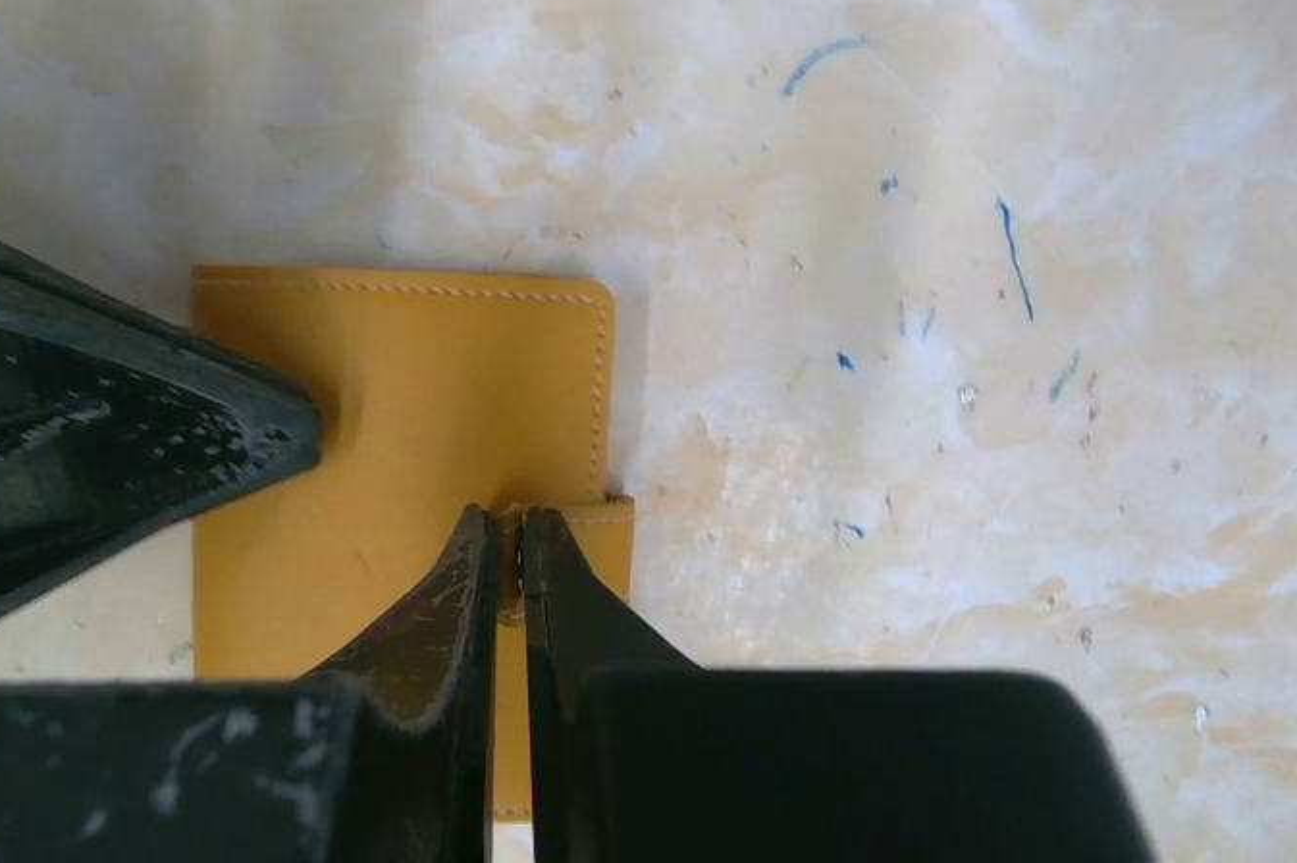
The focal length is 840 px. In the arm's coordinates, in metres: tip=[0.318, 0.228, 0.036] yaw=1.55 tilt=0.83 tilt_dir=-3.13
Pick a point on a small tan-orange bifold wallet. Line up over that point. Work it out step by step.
Small tan-orange bifold wallet: at (449, 363)
Going straight down, the gripper lands at: (527, 503)
Gap right in the image ≈ -0.014 m
Gap up in the image ≈ 0.028 m
Image right, in the arm's axes = (cos(yaw), sin(yaw)) = (cos(1.55), sin(1.55)) = (0.021, 1.000)
Image up, in the arm's axes = (-sin(yaw), cos(yaw)) = (-1.000, 0.021)
Move = gap right × image right + gap up × image up = -0.014 × (0.021, 1.000) + 0.028 × (-1.000, 0.021) = (-0.028, -0.013) m
New position = tip + move = (0.318, 0.228) + (-0.028, -0.013) = (0.290, 0.215) m
Length of the move = √((-0.028)² + (-0.013)²) = 0.031 m
Lined up to begin with (within 0.02 m)? 0.031 ≥ 0.02, so no
